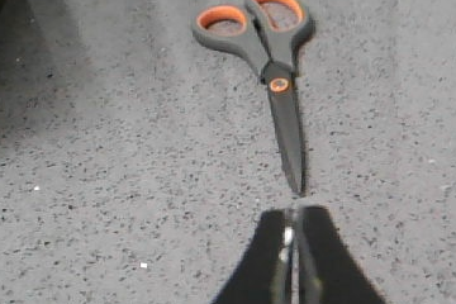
Along the gripper's axis, how far is the scissors @ <253, 33> ahead of the jaws? [inches] No need to be exact. 11 in
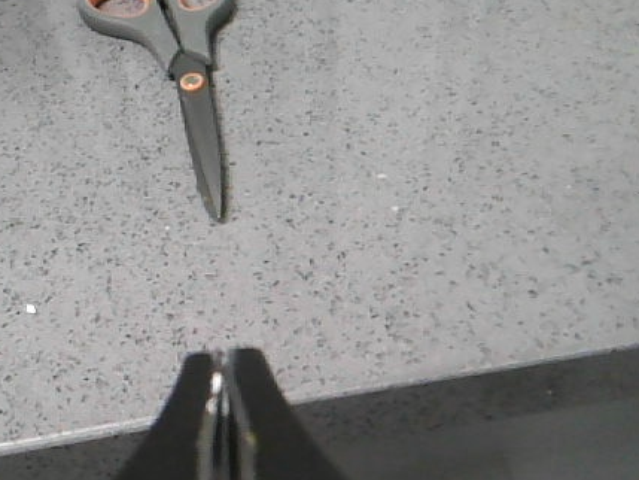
Along the gripper's axis, how far is the scissors @ <176, 27> ahead of the jaws? [inches] No need to be exact. 11 in
